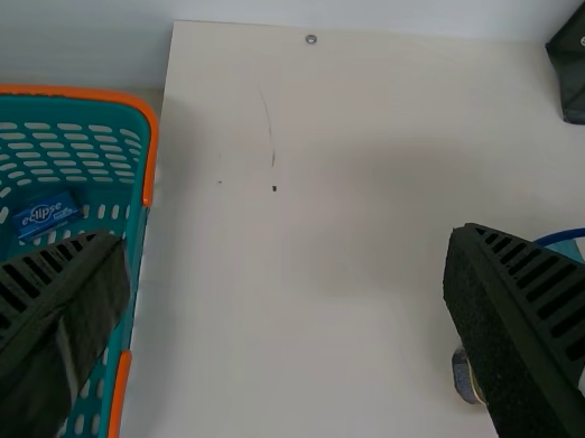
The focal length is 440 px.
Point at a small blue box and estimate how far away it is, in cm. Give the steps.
Position in the image: (54, 212)
Opposite edges: (14, 228), (75, 203)
Size in pixels = sqrt((75 - 14)**2 + (228 - 203)**2) = 66 px
Actual size ~ 7.9 cm
Depth = focal length * actual size / size in pixels = 440 * 7.9 / 66 = 52.7 cm
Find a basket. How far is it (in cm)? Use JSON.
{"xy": [34, 142], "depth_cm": 49.6}
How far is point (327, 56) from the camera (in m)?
0.553
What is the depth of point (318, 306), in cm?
42.8
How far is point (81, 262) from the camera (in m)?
0.095
